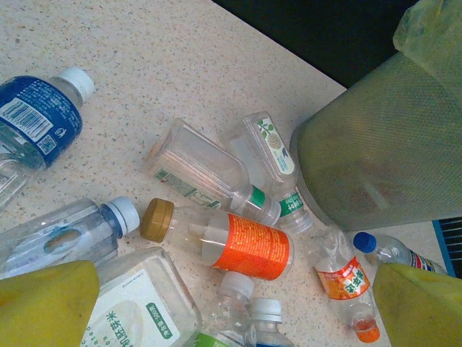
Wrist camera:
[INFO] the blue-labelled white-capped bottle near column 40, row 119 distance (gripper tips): 7.6 inches
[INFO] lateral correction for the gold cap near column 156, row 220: left
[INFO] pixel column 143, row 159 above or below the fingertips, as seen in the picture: above
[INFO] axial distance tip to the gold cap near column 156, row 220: 5.3 inches
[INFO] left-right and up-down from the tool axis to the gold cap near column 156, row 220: left 2.8 inches, down 3.1 inches
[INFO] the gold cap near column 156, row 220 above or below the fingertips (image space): above
